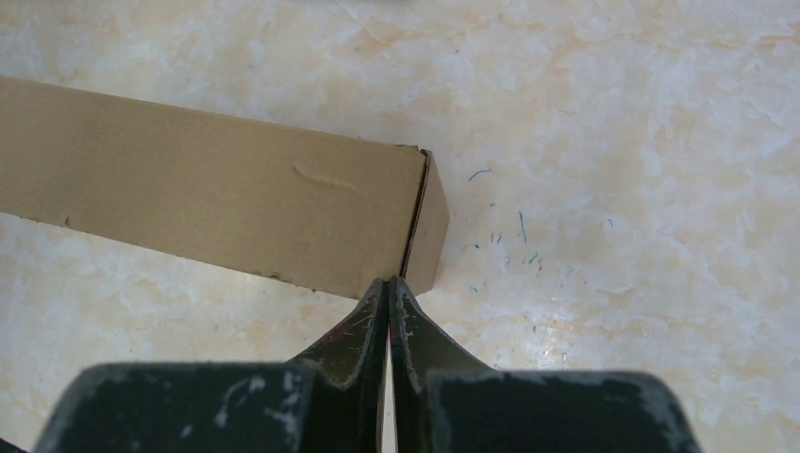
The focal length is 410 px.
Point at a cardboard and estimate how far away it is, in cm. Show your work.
Pixel: (307, 208)
Endpoints: (204, 261), (229, 117)
Span in the image = √((229 − 204)² + (261 − 117)²) = 146 px
True span ≈ 5.9 cm
Depth = focal length × true span / span in the image = 410 × 5.9 / 146 = 16.6 cm
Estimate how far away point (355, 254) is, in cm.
15.3
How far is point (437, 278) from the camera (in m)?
0.327
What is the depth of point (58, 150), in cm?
17.6
